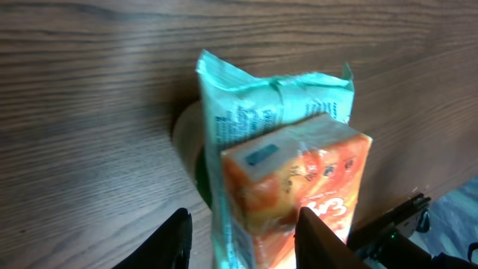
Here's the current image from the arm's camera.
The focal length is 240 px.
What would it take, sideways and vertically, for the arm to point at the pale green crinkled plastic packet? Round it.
0.01 metres right and 0.04 metres up

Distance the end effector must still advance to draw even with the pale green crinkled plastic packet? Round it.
Approximately 0.02 metres

